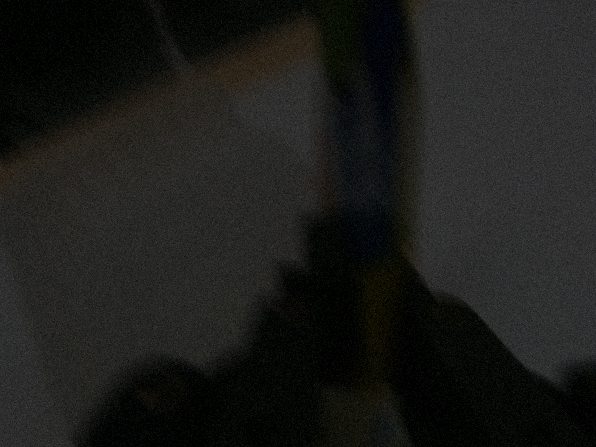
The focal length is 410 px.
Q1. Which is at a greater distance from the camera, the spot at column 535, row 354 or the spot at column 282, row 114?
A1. the spot at column 282, row 114

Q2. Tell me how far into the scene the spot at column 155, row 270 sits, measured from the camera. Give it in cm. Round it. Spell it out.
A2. twenty-five centimetres

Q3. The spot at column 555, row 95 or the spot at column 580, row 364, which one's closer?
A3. the spot at column 580, row 364

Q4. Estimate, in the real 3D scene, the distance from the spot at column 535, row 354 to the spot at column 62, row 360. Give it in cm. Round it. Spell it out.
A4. twenty-two centimetres

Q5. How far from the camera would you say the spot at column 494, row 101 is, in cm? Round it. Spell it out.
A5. thirty-one centimetres

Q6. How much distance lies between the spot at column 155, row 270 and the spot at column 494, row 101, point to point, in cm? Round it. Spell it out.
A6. twenty-eight centimetres

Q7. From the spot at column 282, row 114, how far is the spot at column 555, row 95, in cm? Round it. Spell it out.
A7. twenty-one centimetres

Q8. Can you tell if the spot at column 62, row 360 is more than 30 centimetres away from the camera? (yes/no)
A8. no

